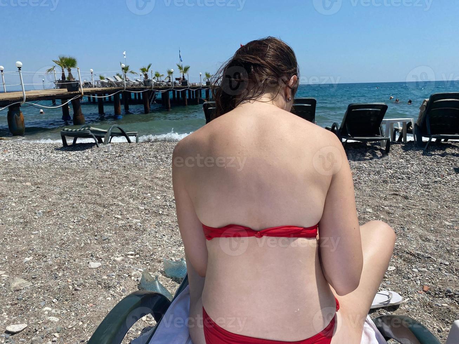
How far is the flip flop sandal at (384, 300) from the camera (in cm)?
229.7
